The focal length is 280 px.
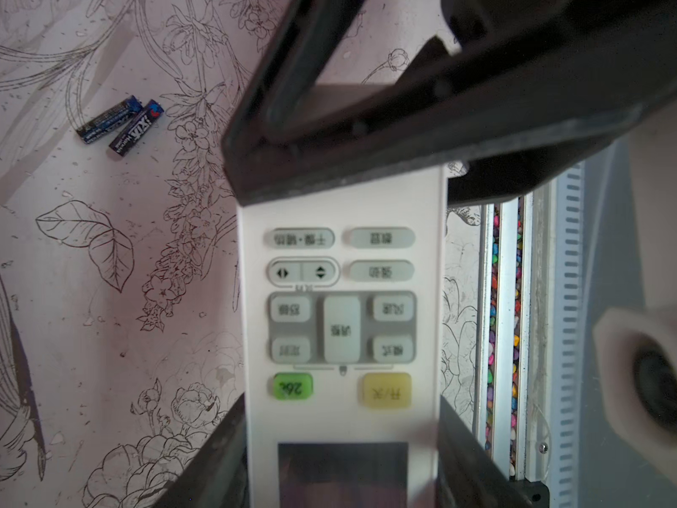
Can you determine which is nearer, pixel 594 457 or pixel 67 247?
pixel 67 247

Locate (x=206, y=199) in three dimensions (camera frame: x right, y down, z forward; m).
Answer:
(-0.098, -0.038, 0.214)

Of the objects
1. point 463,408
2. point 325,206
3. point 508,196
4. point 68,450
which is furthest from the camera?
point 463,408

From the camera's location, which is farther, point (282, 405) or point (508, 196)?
point (508, 196)

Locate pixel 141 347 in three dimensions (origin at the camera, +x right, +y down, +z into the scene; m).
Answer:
(-0.138, 0.061, 0.202)

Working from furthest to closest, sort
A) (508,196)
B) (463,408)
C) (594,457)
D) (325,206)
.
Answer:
(594,457) > (463,408) > (508,196) > (325,206)

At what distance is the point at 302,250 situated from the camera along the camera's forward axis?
0.242 ft

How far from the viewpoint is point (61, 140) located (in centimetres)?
19.1

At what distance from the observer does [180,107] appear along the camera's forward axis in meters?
0.210

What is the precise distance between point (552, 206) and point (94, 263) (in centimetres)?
40.8

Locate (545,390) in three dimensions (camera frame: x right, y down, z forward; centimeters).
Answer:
(21.1, 13.0, 29.1)

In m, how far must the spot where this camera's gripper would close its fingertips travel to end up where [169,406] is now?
0.172

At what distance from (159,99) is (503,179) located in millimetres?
231

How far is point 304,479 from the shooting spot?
8.2 cm

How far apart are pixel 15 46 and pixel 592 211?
0.514m

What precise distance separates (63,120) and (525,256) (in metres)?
0.399

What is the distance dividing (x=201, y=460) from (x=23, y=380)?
0.208 m

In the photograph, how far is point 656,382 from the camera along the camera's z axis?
7.2 cm

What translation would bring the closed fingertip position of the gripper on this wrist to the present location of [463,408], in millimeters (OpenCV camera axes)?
(117, 87, 175)

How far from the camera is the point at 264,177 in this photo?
63 mm

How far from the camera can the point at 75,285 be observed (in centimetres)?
19.3

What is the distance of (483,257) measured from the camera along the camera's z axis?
278mm

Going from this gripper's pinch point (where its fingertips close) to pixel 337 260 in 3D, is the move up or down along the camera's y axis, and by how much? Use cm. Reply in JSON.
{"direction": "up", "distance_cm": 4.7}

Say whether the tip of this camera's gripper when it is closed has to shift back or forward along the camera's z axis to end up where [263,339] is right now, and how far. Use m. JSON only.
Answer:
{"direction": "back", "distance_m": 0.018}

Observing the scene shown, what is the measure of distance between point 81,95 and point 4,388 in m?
0.184

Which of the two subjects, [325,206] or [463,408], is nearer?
[325,206]

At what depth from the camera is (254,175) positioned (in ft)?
0.208
